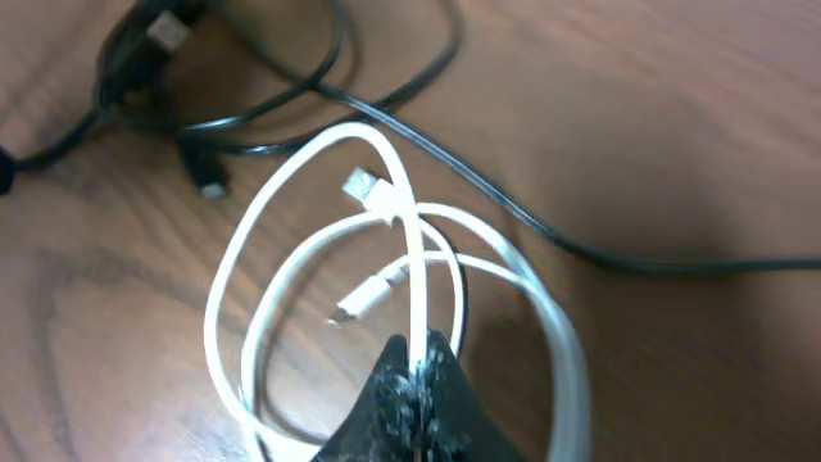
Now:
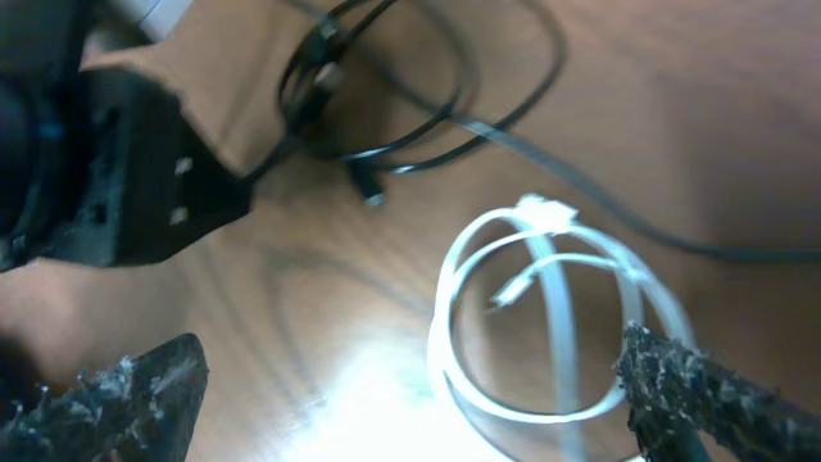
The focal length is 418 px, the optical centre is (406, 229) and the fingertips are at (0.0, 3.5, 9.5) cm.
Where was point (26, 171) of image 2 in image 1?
out of view
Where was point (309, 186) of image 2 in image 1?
[125, 172]
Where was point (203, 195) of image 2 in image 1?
out of view
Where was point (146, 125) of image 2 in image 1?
out of view
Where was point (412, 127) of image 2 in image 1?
[267, 96]
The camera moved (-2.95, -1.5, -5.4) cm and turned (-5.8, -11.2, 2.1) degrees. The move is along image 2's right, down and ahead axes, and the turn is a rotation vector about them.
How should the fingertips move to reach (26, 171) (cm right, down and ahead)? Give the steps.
Same point in image 1: out of view, so can't triangulate
Depth by eye ≈ 12.1 cm
Right of the camera ≈ -11.2 cm
Down from the camera ≈ -1.7 cm
From the fingertips = (right, down, depth) − fingertips = (-11.2, -1.7, 12.1) − (0.0, 3.5, 9.5) = (-11.2, -5.2, 2.6) cm
Between the fingers? no
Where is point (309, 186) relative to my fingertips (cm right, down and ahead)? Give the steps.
Same point in image 1: (125, 172)
Lens distortion: small
Corrected for the turn = (125, 172) rotated by (5.8, 11.2, -2.1) degrees = (225, 144)
Parallax in x = 225 − 309 = -84 px
Pixels from centre = 225 − 406 = -181 px
Depth = (focal length × move right − pixels from centre × move ahead) ÷ parallax = (418 × (-2.95) − (-181) × (-5.4)) ÷ (-84) = (-1233.1 − 977.4) ÷ (-84) = -2210.5 ÷ (-84) = 26.3 cm
Right of the camera = (x − centre x) × depth ÷ focal length = (309 − 406) × 26.3 ÷ 418 = -6.1 cm
Down from the camera = (y − centre y) × depth ÷ focal length = (186 − 229) × 26.3 ÷ 418 = -2.7 cm
From the fingertips = (right, down, depth) − fingertips = (-6.1, -2.7, 26.3) − (0.0, 3.5, 9.5) = (-6.1, -6.2, 16.8) cm
Between the fingers? no
